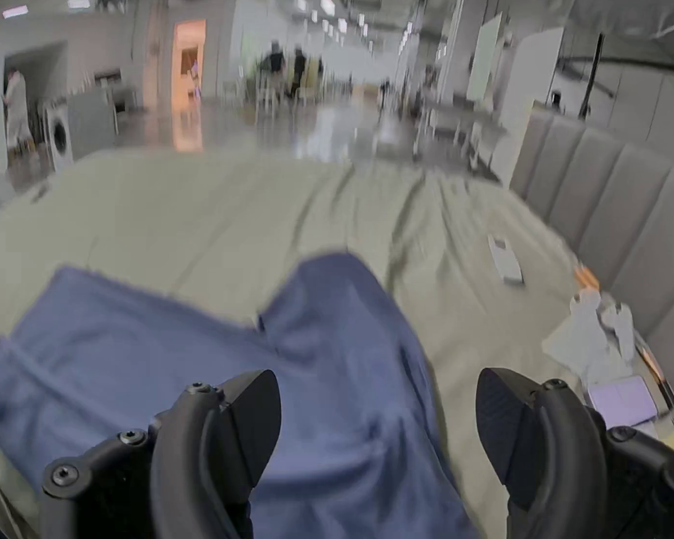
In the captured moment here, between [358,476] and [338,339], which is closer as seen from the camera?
[358,476]

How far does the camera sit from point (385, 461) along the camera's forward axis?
0.219 m

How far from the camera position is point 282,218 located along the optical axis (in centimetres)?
57.7

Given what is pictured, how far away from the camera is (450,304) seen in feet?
1.327

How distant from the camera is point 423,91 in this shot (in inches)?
224.15

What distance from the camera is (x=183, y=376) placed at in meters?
0.283

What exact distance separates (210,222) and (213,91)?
7.335 metres

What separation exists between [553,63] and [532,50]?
61.1 cm

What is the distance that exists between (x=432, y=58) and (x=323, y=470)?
7.686 metres

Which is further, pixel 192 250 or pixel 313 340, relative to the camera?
pixel 192 250

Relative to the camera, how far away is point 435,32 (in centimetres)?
476.2

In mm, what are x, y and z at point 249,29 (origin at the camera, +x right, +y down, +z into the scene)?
(-2622, -6175, 5238)

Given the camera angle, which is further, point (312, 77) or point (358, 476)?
point (312, 77)

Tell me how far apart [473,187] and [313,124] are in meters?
4.043

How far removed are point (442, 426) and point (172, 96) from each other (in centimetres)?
847.1

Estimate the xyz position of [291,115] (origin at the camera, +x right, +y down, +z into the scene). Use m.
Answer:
(-0.975, -2.938, 4.775)

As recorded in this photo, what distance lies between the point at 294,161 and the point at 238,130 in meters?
3.483

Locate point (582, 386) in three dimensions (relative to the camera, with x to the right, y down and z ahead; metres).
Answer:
(0.341, 0.180, 0.265)

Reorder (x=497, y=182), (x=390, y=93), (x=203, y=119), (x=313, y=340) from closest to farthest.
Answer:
(x=313, y=340)
(x=497, y=182)
(x=203, y=119)
(x=390, y=93)

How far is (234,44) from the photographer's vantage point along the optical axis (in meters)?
4.979

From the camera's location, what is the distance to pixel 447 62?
4.147 m

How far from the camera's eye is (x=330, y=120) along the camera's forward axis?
4.579m

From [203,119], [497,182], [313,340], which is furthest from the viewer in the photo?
[203,119]
